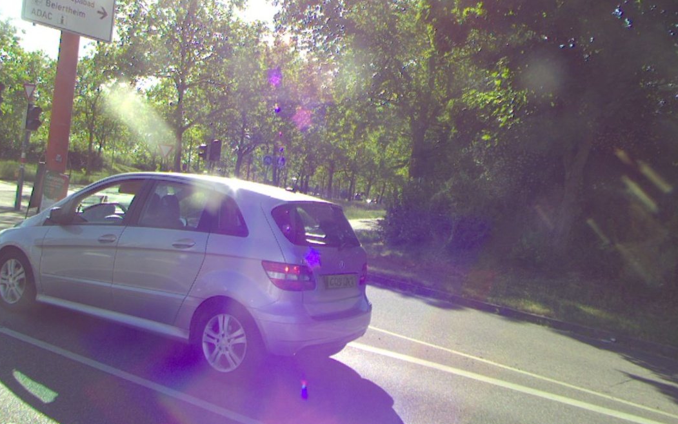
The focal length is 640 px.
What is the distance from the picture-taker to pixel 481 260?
15445 mm

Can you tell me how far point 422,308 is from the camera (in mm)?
11140

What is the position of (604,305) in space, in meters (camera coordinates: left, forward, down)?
(-4.93, 12.45, 1.68)

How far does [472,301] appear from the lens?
1205cm

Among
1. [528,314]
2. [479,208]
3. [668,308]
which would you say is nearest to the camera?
[528,314]

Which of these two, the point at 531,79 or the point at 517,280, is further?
the point at 517,280

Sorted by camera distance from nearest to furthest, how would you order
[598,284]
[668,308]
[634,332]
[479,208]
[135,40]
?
[634,332] → [668,308] → [598,284] → [479,208] → [135,40]

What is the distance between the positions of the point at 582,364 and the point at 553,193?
8.21 metres

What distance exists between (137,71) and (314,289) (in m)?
34.9

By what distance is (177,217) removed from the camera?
5.97 metres

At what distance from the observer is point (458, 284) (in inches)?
524

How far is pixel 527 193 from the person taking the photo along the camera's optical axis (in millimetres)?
16996

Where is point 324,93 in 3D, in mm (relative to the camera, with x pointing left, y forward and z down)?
(730, 30955, -5570)

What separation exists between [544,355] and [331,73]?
26.9m

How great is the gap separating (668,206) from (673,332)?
15.5ft

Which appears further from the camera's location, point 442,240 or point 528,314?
point 442,240

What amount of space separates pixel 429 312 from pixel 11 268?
21.7ft

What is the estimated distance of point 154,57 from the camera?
32893 millimetres

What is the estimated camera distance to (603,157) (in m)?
17.0

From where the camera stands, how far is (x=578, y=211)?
1376 cm

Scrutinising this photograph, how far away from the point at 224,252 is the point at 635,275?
10165 millimetres

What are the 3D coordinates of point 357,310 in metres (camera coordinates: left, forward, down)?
(-0.16, 5.82, 0.85)

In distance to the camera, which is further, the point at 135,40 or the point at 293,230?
the point at 135,40
